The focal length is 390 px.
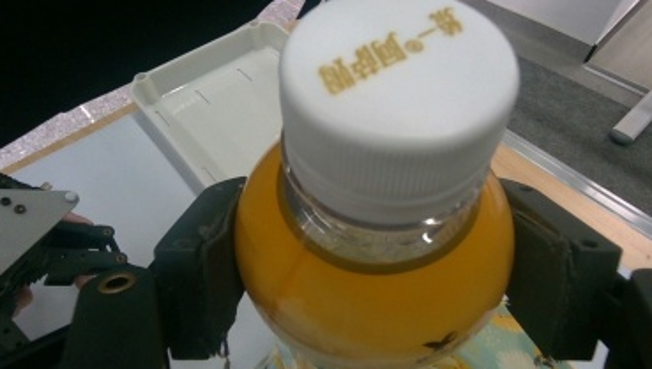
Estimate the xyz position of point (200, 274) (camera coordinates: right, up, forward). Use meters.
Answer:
(-0.022, -0.016, 0.068)

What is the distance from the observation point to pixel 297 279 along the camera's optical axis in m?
0.07

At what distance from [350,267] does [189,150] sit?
15.84 inches

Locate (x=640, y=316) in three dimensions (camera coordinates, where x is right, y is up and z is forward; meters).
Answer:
(0.049, -0.021, 0.059)

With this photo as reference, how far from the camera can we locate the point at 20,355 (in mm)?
62

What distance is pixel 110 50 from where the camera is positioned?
1125 mm

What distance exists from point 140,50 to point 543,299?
1.32m

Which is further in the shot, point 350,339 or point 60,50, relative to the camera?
point 60,50

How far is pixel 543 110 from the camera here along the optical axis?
4.380ft

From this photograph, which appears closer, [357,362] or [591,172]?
[357,362]

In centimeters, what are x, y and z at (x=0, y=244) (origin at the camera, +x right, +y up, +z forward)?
(-15.0, -2.8, 17.9)

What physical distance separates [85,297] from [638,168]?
151.1 cm

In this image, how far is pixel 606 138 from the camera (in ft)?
4.10

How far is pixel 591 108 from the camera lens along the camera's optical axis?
132.8 cm

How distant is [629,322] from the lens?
6.2cm

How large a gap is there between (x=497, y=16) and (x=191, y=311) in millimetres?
1888

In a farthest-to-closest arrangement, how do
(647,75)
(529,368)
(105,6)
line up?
(647,75), (105,6), (529,368)

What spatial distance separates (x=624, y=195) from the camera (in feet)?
3.69

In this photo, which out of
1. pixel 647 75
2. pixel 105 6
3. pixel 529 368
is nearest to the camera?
pixel 529 368

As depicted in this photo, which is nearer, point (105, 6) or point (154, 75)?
point (154, 75)

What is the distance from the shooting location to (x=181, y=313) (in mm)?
70

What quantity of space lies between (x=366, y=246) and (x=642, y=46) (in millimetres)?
2013
